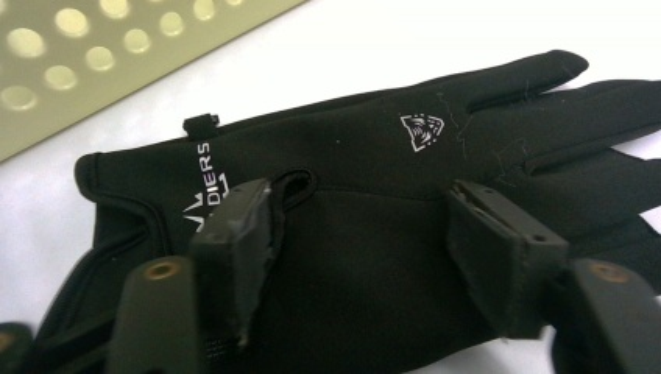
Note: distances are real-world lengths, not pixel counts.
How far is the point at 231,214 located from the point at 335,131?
4.8 cm

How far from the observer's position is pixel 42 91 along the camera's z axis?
0.400 ft

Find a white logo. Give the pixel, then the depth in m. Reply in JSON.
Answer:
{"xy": [421, 131], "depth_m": 0.112}

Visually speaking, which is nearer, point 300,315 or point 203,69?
point 300,315

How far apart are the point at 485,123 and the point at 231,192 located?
87 mm

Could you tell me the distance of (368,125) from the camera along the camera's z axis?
0.112m

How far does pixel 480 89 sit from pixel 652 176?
0.057m

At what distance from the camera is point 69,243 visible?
0.118m

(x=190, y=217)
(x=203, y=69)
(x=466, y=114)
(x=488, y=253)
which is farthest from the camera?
(x=203, y=69)

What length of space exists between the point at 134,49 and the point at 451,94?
0.123 meters

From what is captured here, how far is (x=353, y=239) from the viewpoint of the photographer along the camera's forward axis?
0.096 metres

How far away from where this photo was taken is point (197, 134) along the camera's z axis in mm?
117

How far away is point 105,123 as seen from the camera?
5.52 inches

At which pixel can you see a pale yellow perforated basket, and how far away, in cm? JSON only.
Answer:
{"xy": [94, 53], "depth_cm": 12.4}

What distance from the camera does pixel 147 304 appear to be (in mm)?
54

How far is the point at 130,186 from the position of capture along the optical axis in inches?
3.91

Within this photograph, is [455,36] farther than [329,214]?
Yes

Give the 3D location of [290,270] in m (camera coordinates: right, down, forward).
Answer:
(-0.011, 0.023, 0.092)

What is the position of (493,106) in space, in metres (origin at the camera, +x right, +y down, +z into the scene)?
(0.060, -0.030, 0.125)
